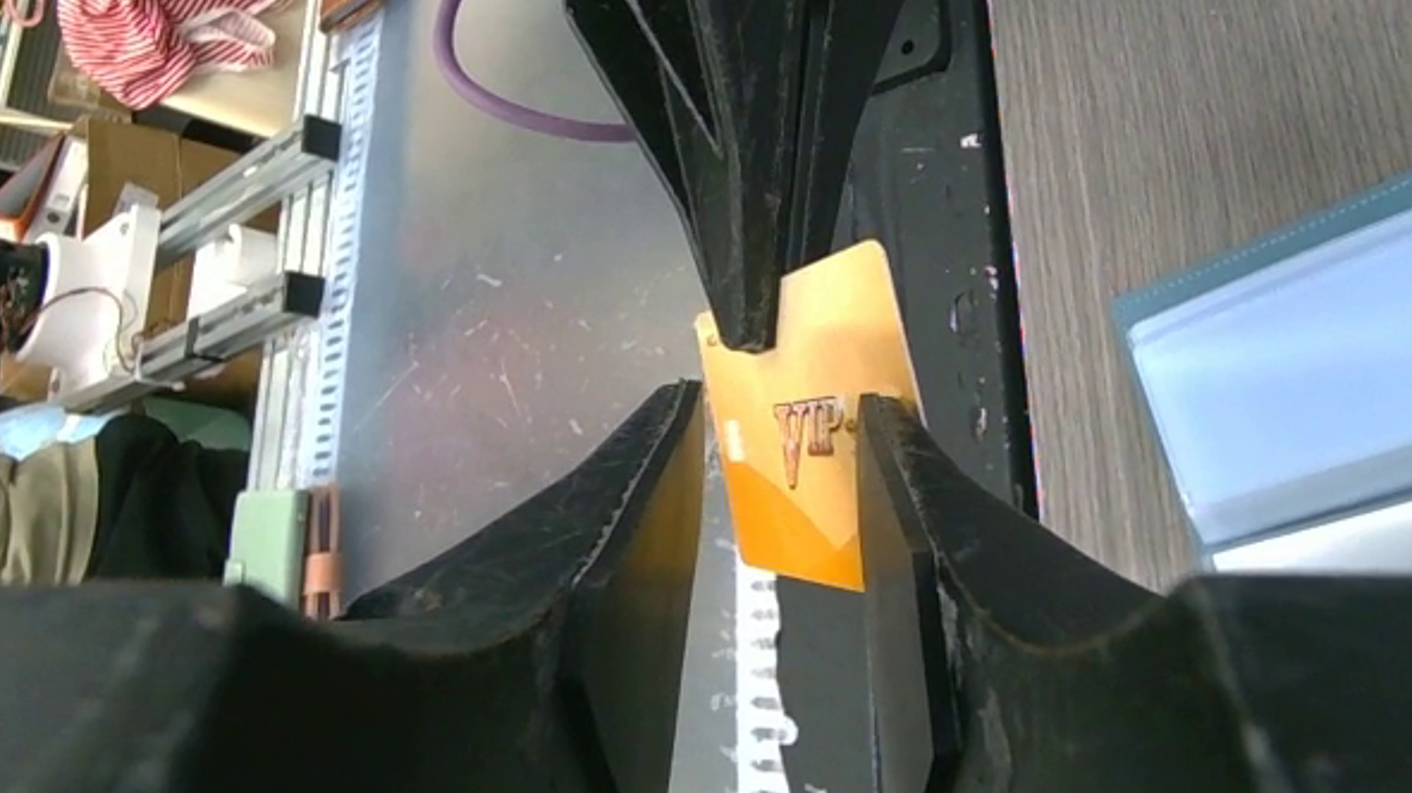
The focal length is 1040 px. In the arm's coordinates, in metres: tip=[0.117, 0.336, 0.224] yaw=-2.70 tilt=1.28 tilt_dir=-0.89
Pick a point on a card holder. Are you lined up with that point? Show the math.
Card holder: at (1374, 383)
Going straight down, the gripper lands at: (1207, 518)
Error right in the image ≈ 0.049 m
Error up in the image ≈ 0.033 m
Image right, in the arm's axes = (cos(yaw), sin(yaw)) = (cos(-2.70), sin(-2.70)) = (-0.904, -0.427)
Image up, in the arm's axes = (-sin(yaw), cos(yaw)) = (0.427, -0.904)
Move = error right · image right + error up · image up = 0.049 · (-0.904, -0.427) + 0.033 · (0.427, -0.904) = (-0.030, -0.051) m
New position = tip + move = (0.117, 0.336) + (-0.030, -0.051) = (0.087, 0.285) m
Distance to move = √((-0.030)² + (-0.051)²) = 0.059 m
Lined up (within 0.02 m)? 0.059 ≥ 0.02, so no
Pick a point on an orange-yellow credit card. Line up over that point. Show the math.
Orange-yellow credit card: at (806, 455)
Going straight down, the gripper lands at: (1207, 518)
Error right in the image ≈ -0.016 m
Error up in the image ≈ -0.001 m
Image right, in the arm's axes = (cos(yaw), sin(yaw)) = (cos(-2.70), sin(-2.70)) = (-0.904, -0.427)
Image up, in the arm's axes = (-sin(yaw), cos(yaw)) = (0.427, -0.904)
Move = error right · image right + error up · image up = -0.016 · (-0.904, -0.427) + (-0.001) · (0.427, -0.904) = (0.014, 0.008) m
New position = tip + move = (0.117, 0.336) + (0.014, 0.008) = (0.131, 0.344) m
Distance to move = √(0.014² + 0.008²) = 0.016 m
Lined up before the move (within 0.02 m)? 0.016 < 0.02, so yes
